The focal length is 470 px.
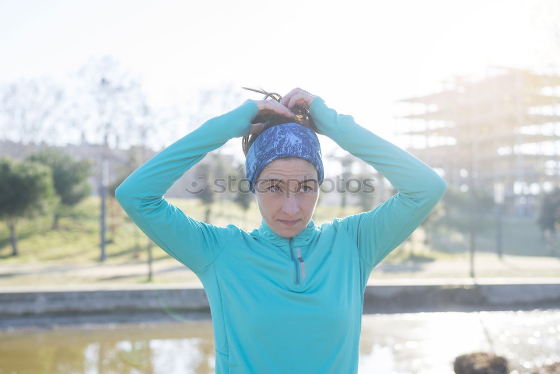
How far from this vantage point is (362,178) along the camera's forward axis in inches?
906

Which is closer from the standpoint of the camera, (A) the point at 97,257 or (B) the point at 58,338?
(B) the point at 58,338

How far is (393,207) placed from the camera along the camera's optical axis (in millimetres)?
1492

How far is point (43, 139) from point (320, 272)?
34.8 m

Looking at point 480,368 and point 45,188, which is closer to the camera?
point 480,368

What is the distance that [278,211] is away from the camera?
1.44 metres

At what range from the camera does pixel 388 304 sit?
7.41m

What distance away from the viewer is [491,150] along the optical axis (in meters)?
47.7

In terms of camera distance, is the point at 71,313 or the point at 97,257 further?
the point at 97,257

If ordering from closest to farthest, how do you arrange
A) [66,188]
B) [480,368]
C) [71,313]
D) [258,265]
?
[258,265] → [480,368] → [71,313] → [66,188]

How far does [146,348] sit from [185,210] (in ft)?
63.3

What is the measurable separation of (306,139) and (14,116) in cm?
3449

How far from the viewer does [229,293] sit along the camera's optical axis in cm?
138

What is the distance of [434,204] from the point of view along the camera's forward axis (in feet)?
4.89

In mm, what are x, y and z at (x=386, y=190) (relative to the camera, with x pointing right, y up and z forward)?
(6527, -188, 28625)

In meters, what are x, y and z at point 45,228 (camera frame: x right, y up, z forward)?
(-10.36, -1.82, 20.64)

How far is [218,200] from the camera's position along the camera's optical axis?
99.1ft

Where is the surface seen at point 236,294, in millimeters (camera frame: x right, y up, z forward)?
(-127, -315, 1368)

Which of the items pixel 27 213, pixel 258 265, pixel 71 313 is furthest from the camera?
pixel 27 213

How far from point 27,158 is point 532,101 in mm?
21600

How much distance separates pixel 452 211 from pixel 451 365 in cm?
2860

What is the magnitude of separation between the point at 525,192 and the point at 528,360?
4283 cm

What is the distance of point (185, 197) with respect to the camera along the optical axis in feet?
129
